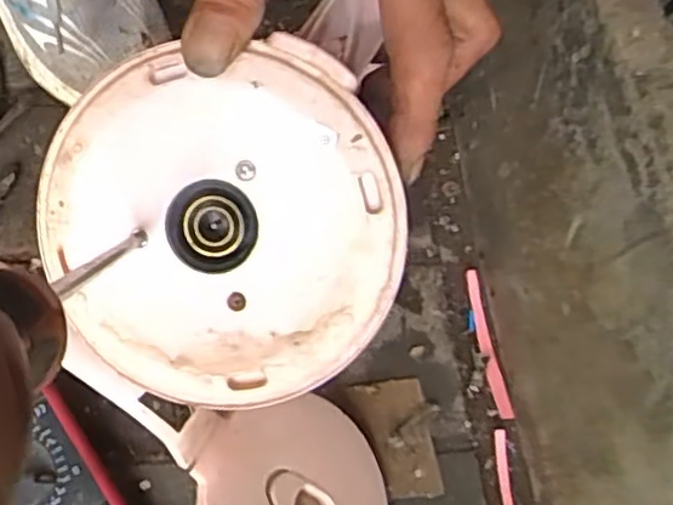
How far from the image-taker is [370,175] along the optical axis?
27.8 cm

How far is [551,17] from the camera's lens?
0.469 meters

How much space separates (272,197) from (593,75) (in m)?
0.226

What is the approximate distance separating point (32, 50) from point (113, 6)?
0.212ft

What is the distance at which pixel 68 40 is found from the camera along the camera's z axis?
463 millimetres

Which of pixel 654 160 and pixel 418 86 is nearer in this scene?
pixel 418 86

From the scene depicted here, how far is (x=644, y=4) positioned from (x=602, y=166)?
8.5 centimetres

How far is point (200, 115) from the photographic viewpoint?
11.03 inches

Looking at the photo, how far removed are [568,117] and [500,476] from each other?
231 millimetres

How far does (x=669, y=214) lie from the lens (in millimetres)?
396

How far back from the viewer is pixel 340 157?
0.277 m

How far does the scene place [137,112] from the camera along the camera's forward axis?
0.917ft

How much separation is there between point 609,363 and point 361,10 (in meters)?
0.237

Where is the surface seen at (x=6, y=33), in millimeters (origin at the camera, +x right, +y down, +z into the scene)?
(-241, -161, 501)

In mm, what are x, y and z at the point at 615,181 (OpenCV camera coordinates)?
(135, -38, 431)

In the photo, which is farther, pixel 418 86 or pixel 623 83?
pixel 623 83

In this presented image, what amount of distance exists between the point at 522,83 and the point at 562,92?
0.040 meters

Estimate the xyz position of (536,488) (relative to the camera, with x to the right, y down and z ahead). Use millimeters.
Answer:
(115, 146, 517)

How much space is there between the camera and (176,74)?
0.276 meters

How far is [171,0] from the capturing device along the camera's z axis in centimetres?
56.8
